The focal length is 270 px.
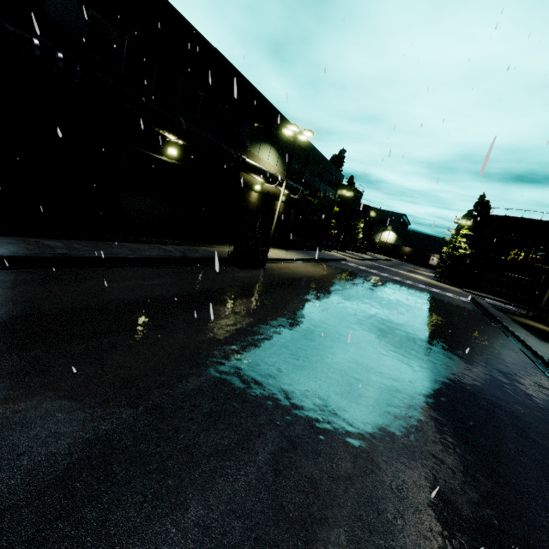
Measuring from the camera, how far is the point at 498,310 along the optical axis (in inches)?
988

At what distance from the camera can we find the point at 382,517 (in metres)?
3.34

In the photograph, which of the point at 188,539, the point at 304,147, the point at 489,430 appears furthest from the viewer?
the point at 304,147

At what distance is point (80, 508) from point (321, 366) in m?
5.01

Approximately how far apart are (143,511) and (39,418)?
1.87 meters

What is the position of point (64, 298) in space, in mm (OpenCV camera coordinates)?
(-5074, 591, 6641)

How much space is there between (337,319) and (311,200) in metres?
24.1

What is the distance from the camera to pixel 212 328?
7.16m

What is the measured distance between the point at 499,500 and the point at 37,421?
21.3 ft

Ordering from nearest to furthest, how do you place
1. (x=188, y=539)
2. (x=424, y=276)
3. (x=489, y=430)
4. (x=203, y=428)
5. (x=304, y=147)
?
(x=188, y=539)
(x=203, y=428)
(x=489, y=430)
(x=304, y=147)
(x=424, y=276)

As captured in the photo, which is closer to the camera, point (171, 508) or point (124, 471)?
point (171, 508)

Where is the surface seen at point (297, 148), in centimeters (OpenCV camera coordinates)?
(216, -1192, 2603)

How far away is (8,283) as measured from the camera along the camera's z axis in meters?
6.66

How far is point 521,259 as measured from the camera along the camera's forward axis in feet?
82.5

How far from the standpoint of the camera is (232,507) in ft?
9.88

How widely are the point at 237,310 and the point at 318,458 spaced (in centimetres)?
541

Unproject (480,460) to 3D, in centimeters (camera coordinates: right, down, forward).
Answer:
(363, 327, 483)

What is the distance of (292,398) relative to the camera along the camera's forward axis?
5.16 meters

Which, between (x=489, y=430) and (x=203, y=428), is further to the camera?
(x=489, y=430)

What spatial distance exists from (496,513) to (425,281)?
129 ft

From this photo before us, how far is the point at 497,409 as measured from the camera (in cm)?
684

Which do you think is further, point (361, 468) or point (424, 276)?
point (424, 276)

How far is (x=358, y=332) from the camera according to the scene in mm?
9875
